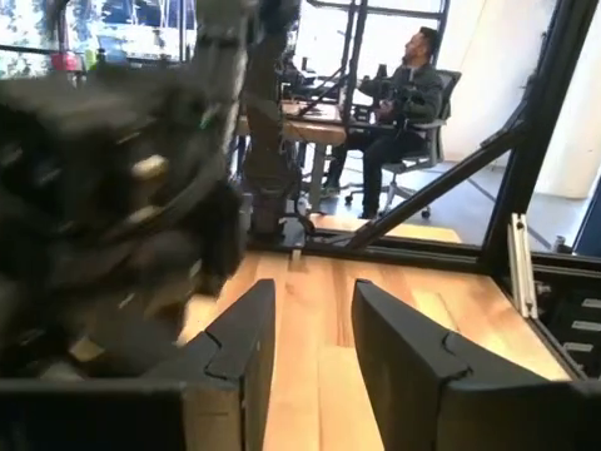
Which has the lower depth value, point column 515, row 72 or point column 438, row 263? point column 438, row 263
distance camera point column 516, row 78 about 369.8cm
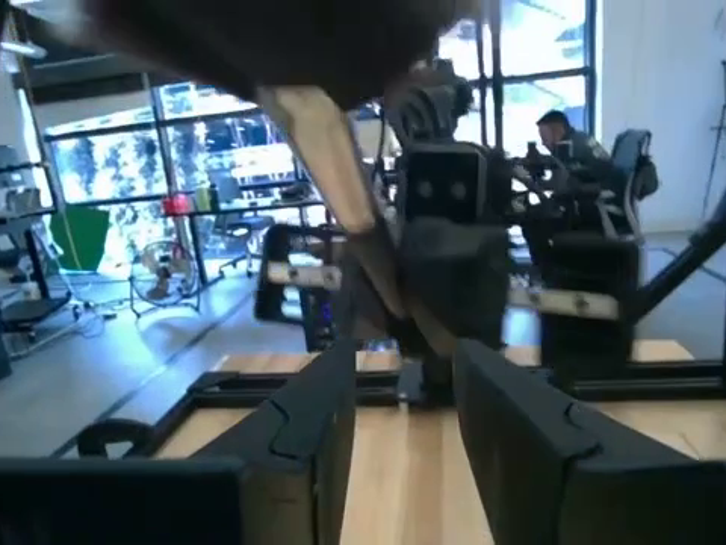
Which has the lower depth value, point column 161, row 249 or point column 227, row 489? point column 227, row 489
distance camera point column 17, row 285 about 378.0cm
